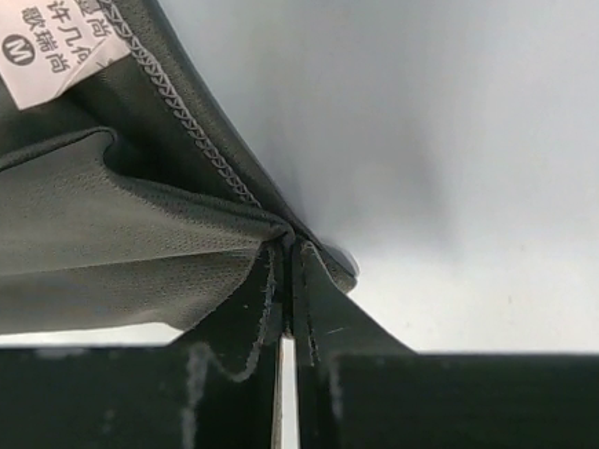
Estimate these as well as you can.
distance from the white size label near x=41, y=47 to pixel x=113, y=11 is roughly 2.0 centimetres
The scene depth at pixel x=455, y=138 is 11.5 centimetres.
The camera sees the white size label near x=41, y=47 at a depth of 11.4 centimetres.
The distance from pixel x=456, y=197 to pixel x=61, y=47 is 9.6 centimetres.
Looking through the camera, pixel x=24, y=26 is about 11.2 centimetres away.
Measured from the camera, the closer of pixel x=61, y=47 and pixel x=101, y=237 is pixel x=61, y=47.
Pixel x=456, y=197 has a depth from the camera of 12.8 centimetres.
